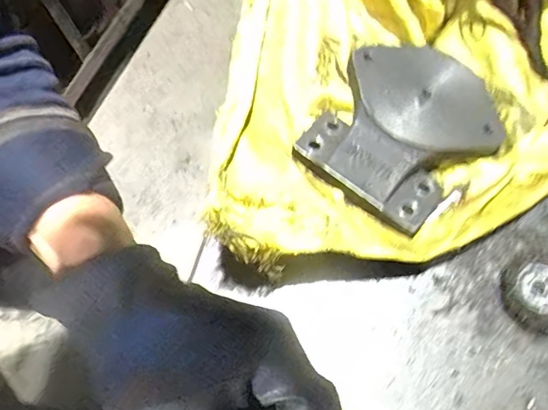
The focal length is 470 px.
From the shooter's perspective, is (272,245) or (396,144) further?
(396,144)

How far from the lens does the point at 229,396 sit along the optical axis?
7.36 inches

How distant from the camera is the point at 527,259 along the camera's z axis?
42.6cm

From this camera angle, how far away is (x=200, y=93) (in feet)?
4.732

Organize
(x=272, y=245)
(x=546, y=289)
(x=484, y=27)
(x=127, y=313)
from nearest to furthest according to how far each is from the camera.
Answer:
(x=127, y=313) → (x=272, y=245) → (x=546, y=289) → (x=484, y=27)

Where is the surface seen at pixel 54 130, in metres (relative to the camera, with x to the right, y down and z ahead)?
(-0.114, -0.039, 0.242)

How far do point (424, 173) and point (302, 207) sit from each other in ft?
0.444

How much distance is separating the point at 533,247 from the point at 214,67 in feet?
4.048

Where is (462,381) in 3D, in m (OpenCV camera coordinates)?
(0.166, 0.156, 0.410)

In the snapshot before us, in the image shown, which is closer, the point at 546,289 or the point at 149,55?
the point at 546,289

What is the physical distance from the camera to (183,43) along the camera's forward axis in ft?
5.030

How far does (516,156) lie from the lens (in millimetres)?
470

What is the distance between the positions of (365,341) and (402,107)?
0.746 feet

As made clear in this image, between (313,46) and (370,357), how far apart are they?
0.323 m

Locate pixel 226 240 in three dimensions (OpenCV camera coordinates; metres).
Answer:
(-0.037, 0.028, 0.362)

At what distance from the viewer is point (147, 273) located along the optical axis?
0.709 ft

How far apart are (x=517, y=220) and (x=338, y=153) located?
18.3cm

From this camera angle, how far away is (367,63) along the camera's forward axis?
49.0 centimetres

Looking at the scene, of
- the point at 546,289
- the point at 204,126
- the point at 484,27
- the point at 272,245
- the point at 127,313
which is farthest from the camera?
the point at 204,126

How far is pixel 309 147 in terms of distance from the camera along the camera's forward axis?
47.1 centimetres

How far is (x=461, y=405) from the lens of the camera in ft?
1.327

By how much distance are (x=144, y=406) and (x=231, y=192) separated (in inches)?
9.19

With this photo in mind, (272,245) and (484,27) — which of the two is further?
(484,27)
